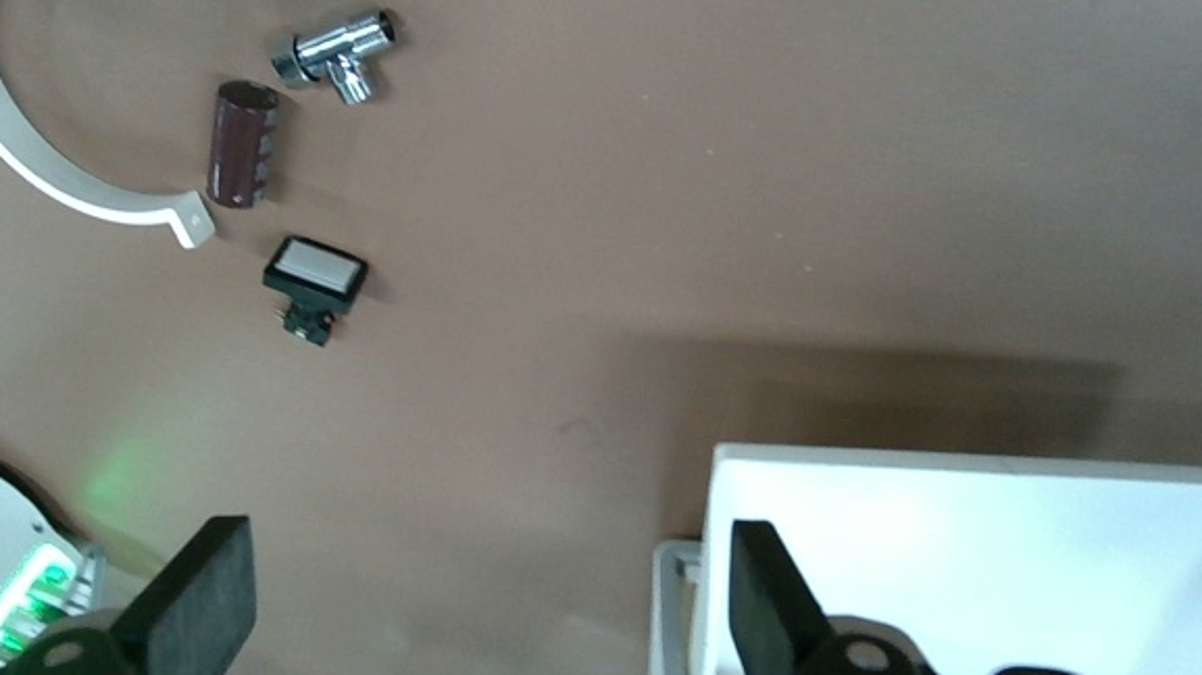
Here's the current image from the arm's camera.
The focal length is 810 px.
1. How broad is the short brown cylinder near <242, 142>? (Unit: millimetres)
29 millimetres
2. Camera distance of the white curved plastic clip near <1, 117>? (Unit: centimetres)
43.1 centimetres
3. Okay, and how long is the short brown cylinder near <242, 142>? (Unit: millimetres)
65 millimetres
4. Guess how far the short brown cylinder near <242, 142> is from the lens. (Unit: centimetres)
40.5 centimetres
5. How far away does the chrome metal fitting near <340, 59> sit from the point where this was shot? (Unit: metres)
0.383 metres
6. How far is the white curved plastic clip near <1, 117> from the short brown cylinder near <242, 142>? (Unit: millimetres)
145 millimetres
